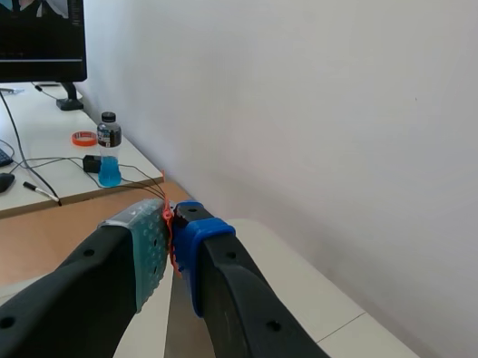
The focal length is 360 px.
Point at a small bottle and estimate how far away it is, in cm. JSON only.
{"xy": [107, 130], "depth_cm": 99.2}
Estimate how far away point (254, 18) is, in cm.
73.4
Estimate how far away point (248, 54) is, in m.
0.78
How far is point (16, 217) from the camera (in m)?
0.93
